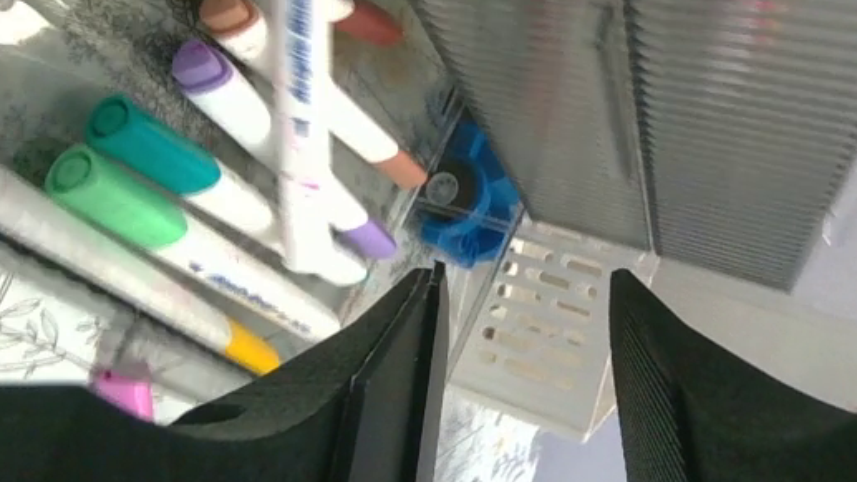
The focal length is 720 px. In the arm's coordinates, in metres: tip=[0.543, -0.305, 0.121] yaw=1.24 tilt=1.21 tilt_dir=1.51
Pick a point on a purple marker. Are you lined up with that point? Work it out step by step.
Purple marker: at (216, 86)
Where the gripper would land if lowered vertically: (221, 191)
Error right in the image ~ 0.006 m
Error up in the image ~ 0.026 m
Image right, in the arm's axes = (cos(yaw), sin(yaw)) = (cos(1.24), sin(1.24)) = (0.325, 0.946)
Image up, in the arm's axes = (-sin(yaw), cos(yaw)) = (-0.946, 0.325)
Move = error right * image right + error up * image up = 0.006 * (0.325, 0.946) + 0.026 * (-0.946, 0.325) = (-0.023, 0.014) m
Target = tip + move = (0.543, -0.305) + (-0.023, 0.014) = (0.520, -0.291) m
Distance to move = sqrt((-0.023)**2 + 0.014**2) = 0.027 m
Lined up (within 0.02 m)? 0.027 >= 0.02, so no
